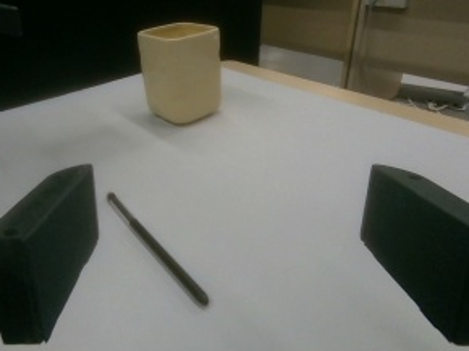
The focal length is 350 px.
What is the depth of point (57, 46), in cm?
101.3
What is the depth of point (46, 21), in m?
0.971
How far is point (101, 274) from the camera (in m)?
0.256
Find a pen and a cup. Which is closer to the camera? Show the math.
Pen: at (193, 288), depth: about 23.6 cm
Cup: at (178, 44), depth: about 40.0 cm
Compare the depths: 23.6 < 40.0
Closer: pen
